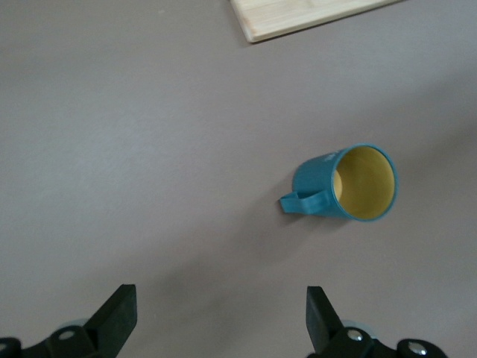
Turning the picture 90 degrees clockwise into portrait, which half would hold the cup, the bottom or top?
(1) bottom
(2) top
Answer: 1
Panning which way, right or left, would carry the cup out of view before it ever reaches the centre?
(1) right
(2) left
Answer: 2
